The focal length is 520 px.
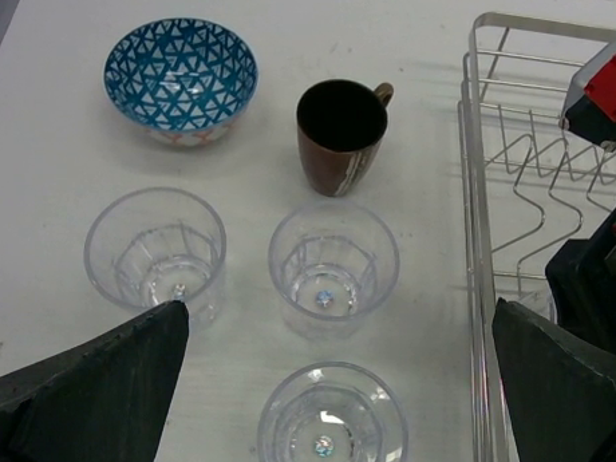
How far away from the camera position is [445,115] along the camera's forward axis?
496 mm

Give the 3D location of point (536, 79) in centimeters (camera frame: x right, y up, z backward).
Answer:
(23.6, 15.7, -52.3)

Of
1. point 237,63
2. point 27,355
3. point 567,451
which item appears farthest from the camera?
point 237,63

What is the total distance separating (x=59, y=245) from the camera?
0.421 metres

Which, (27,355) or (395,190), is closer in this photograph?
(27,355)

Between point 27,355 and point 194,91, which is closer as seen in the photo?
point 27,355

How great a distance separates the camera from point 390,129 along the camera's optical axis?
0.484 metres

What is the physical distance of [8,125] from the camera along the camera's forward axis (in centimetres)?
46.8

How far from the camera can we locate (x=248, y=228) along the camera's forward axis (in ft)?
1.425

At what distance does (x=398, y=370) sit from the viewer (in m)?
0.387

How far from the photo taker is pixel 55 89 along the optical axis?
19.16 inches

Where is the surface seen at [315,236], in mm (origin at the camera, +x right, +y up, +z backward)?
(7, -4, -400)

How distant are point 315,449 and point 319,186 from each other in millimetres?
202

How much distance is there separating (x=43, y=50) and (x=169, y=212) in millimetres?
253

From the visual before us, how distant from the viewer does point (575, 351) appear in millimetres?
98

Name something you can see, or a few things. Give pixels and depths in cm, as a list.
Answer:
- blue-patterned bowl [182,77]: 48.0 cm

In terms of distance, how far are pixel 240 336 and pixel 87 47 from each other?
31.2cm

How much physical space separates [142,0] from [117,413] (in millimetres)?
520
